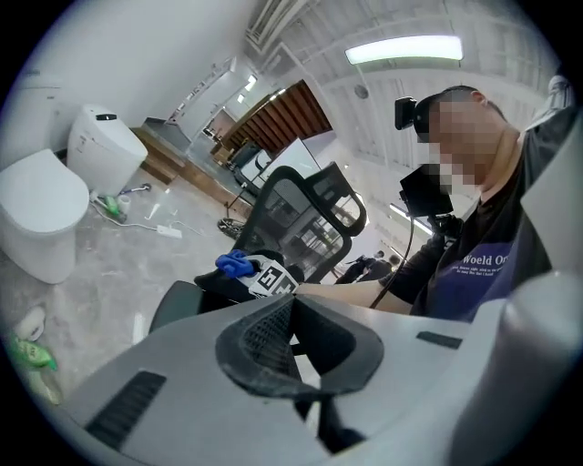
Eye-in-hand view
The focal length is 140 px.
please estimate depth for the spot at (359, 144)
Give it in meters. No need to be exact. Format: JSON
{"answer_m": 2.65}

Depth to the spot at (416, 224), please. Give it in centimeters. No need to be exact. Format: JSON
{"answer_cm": 253}

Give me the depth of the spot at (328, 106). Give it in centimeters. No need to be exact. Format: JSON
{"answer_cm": 205}

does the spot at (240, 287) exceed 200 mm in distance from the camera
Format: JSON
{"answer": true}

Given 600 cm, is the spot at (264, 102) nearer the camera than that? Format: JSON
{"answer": true}

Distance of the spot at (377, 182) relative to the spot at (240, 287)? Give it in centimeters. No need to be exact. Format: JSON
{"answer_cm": 393}

